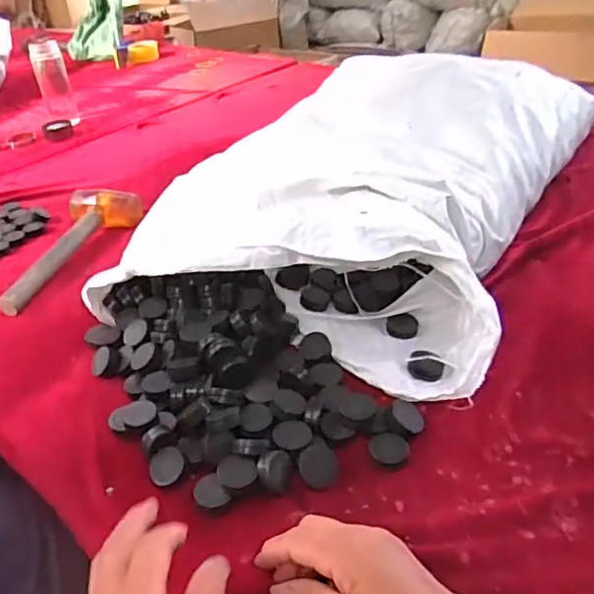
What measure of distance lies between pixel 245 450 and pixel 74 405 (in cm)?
20.6

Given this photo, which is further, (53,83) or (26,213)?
(53,83)

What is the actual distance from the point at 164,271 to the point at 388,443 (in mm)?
280

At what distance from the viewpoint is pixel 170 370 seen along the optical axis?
0.575 meters

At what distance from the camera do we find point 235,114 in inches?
49.60

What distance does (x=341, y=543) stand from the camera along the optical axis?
0.372 metres

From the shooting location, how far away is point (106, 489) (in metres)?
0.479

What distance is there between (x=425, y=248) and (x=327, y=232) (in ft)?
0.308

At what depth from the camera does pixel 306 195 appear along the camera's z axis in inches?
26.82

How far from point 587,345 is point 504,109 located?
15.36 inches

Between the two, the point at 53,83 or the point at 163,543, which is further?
the point at 53,83

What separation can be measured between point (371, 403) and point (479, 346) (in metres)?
0.111

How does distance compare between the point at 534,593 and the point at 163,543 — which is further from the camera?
the point at 534,593

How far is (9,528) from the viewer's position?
1.712ft

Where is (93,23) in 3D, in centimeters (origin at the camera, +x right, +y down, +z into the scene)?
(-64.0, -86.0, 176.9)

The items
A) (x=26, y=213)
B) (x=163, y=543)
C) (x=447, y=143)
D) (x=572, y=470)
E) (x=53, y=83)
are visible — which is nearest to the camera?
(x=163, y=543)

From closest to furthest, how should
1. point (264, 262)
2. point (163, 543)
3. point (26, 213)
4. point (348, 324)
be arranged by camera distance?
point (163, 543), point (264, 262), point (348, 324), point (26, 213)

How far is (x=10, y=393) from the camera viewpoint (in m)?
0.596

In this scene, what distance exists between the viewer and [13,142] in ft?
4.146

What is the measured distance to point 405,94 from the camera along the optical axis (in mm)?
888

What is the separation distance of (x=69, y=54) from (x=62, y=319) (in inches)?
54.95

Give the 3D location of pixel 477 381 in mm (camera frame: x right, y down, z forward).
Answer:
(161, 76, 532)

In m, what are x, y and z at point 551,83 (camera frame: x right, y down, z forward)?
(0.373, -0.314, 0.896)
